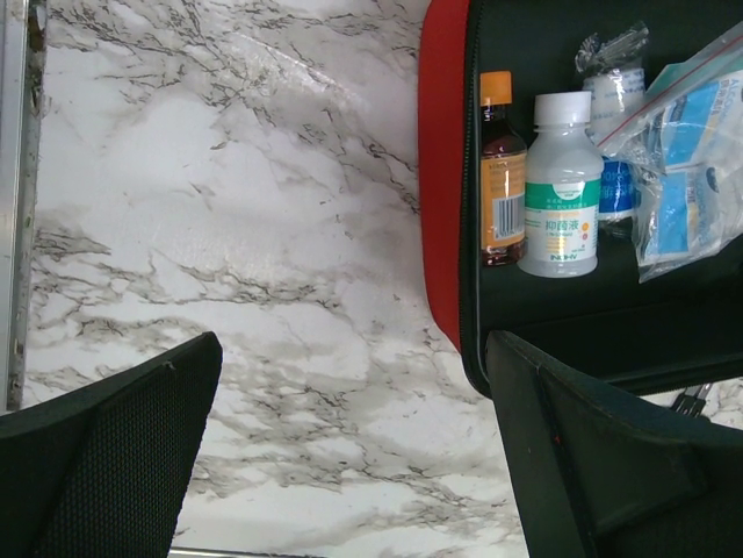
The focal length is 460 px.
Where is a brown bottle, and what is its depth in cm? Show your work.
Location: (504, 150)
Opposite edges: (503, 71), (503, 264)
Size in pixels = 264 − 71 = 193 px
True size ≈ 10.0 cm
Distance = focal length × true size / size in pixels = 460 × 10.0 / 193 = 23.8 cm
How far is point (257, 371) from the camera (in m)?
0.31
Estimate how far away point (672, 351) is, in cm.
27.1
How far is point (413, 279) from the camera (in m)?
0.30
